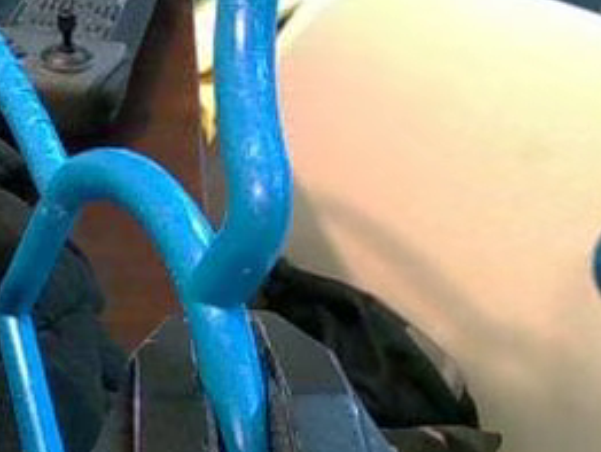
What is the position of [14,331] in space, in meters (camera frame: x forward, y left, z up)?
(0.138, 0.043, -0.016)

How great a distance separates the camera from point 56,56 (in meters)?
0.424

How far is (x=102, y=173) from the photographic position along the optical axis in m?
0.105

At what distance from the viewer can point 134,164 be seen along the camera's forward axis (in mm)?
102

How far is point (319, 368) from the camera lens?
0.287 ft

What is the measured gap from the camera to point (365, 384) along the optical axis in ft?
1.916

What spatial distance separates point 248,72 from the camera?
83 millimetres

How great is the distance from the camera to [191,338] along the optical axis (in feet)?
0.286

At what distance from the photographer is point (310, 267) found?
565mm

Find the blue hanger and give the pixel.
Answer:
(251, 92)

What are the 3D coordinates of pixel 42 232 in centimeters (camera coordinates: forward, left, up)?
(11.8, 3.3, -0.1)
